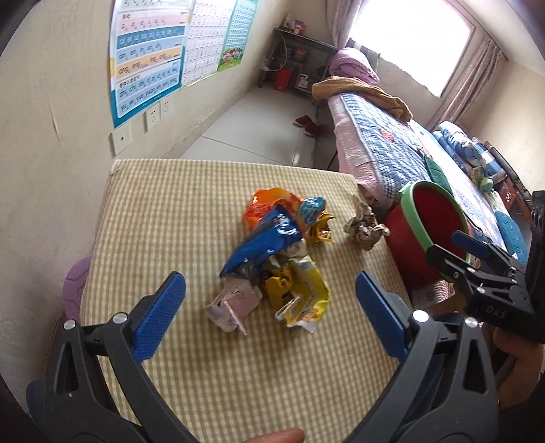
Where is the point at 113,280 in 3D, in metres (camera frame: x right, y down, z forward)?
(-0.213, 0.091, 0.214)

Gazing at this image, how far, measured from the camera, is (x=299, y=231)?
11.30 inches

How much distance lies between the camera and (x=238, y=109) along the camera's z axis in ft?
5.033

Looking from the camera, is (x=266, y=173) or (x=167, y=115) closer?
(x=266, y=173)

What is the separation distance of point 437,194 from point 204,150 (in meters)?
1.108

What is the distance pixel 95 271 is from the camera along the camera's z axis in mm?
208

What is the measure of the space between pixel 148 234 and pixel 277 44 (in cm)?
239.2

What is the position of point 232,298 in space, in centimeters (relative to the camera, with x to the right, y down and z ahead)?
(-4.4, 9.7, 22.5)

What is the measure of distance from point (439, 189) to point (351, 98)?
90.4 centimetres

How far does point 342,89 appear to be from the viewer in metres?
1.174

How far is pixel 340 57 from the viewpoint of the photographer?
1.539 metres

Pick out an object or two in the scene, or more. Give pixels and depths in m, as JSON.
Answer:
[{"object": "yellow checked table", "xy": [170, 218], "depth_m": 0.301}, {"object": "crumpled paper ball", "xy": [364, 228], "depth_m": 0.343}]

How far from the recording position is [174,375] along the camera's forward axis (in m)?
0.172

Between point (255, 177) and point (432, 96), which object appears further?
point (432, 96)

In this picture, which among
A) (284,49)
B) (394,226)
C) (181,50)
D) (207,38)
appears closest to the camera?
(394,226)

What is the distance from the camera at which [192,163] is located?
38.5cm

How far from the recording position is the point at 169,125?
31.71 inches

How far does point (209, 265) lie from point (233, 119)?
1.378 metres
